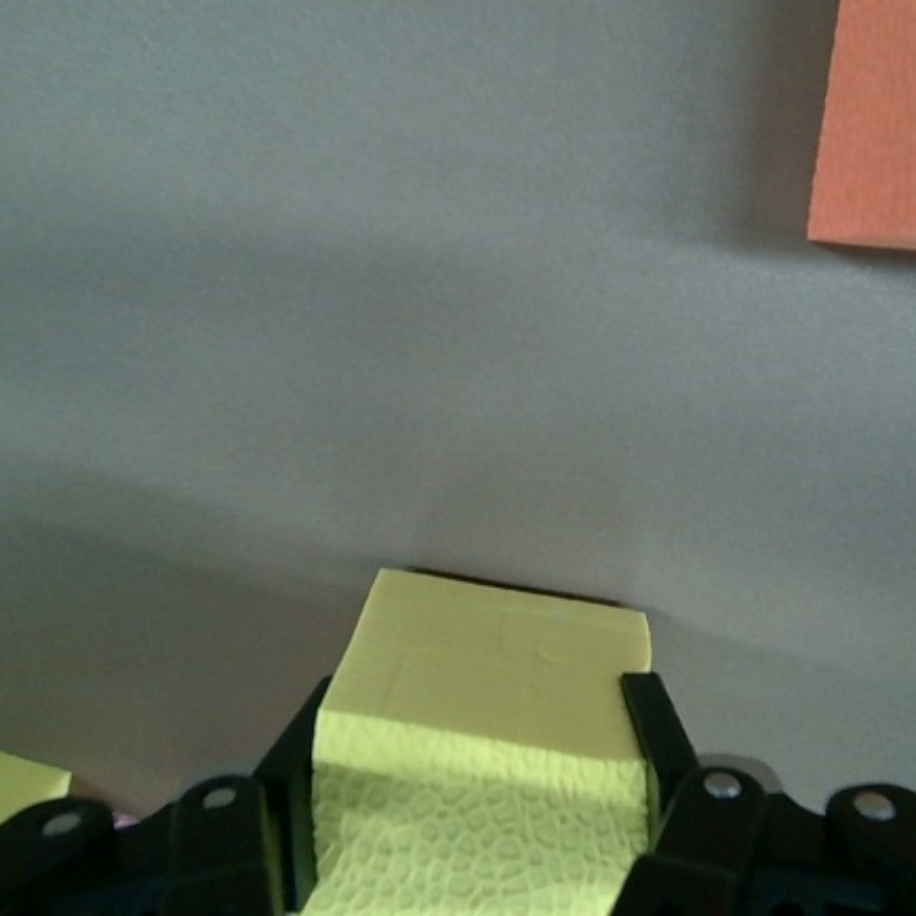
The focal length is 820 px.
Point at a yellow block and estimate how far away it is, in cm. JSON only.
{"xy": [481, 769], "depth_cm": 12.1}
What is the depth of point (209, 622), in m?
0.20
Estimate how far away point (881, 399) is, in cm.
18.3
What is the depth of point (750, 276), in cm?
17.7
